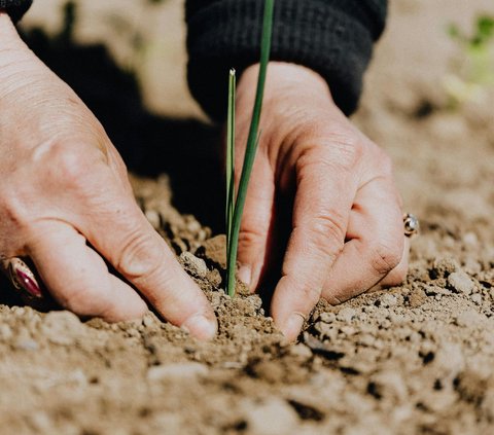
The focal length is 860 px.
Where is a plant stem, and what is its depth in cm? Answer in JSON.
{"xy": [230, 157], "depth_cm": 35.4}
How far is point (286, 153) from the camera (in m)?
0.406
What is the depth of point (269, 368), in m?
0.313
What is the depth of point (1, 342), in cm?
31.6
